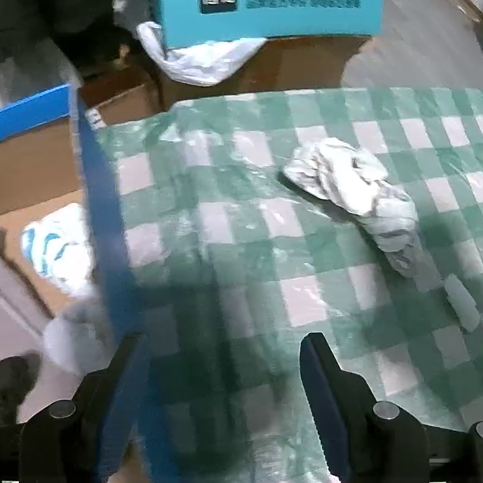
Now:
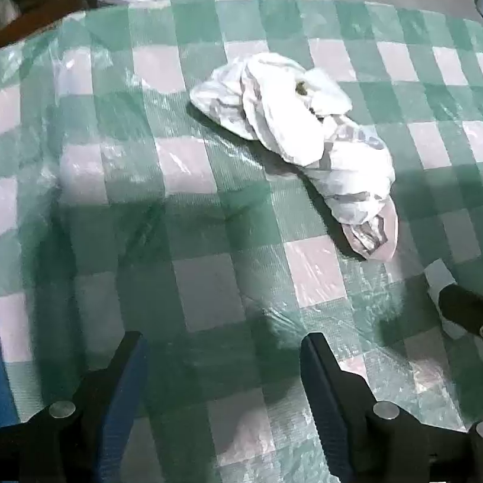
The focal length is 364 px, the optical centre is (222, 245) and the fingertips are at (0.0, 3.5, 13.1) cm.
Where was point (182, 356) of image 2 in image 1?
[286, 343]
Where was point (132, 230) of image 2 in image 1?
[251, 260]
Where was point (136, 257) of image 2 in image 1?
[256, 278]
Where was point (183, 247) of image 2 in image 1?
[285, 271]
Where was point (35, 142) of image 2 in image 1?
[171, 198]
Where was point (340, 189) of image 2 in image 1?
[383, 229]
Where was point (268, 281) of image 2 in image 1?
[340, 293]
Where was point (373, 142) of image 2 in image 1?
[402, 197]
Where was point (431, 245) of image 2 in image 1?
[447, 265]
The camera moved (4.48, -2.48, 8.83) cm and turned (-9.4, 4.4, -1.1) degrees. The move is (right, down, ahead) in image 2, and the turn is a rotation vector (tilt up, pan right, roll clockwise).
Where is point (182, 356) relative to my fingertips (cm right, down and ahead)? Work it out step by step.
Same point in image 1: (286, 343)
Lens distortion: small
Without the rotation = (286, 343) rotated by (9.4, -4.4, 1.1) degrees = (255, 281)
Shift in y = 281 − 356 = -75 px
Pixels from centre = 281 − 245 = 36 px
Depth = (focal length × move down − pixels from centre × move ahead) / shift = (364 × (-2.48) − 36 × 8.83) / (-75) = (-902.72 − 317.88) / (-75) = -1220.6 / (-75) = 16.3 cm
Right of the camera = (x − centre x) × depth / focal length = (182 − 222) × 16.3 / 364 = -1.8 cm
Down from the camera = (y − centre y) × depth / focal length = (356 − 245) × 16.3 / 364 = 5.0 cm
From the fingertips = (right, down, depth) − fingertips = (-1.8, 5.0, 16.3) − (0.0, 3.5, 13.1) = (-1.8, 1.5, 3.2) cm
Between the fingers? no
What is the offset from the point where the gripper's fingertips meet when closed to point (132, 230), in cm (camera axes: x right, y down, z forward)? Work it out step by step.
Same point in image 1: (251, 260)
Lens distortion: small
Without the rotation = (251, 260) rotated by (9.4, -4.4, 1.1) degrees = (223, 200)
Shift in x = 223 − 132 = 91 px
Pixels from centre = 223 − 222 = 1 px
Depth = (focal length × move right − pixels from centre × move ahead) / shift = (364 × 4.48 − 1 × 8.83) / 91 = (1630.72 − 8.83) / 91 = 1621.89 / 91 = 17.8 cm
Right of the camera = (x − centre x) × depth / focal length = (132 − 222) × 17.8 / 364 = -4.4 cm
Down from the camera = (y − centre y) × depth / focal length = (230 − 245) × 17.8 / 364 = -0.7 cm
From the fingertips = (right, down, depth) − fingertips = (-4.4, -0.7, 17.8) − (0.0, 3.5, 13.1) = (-4.4, -4.2, 4.7) cm
Between the fingers? no
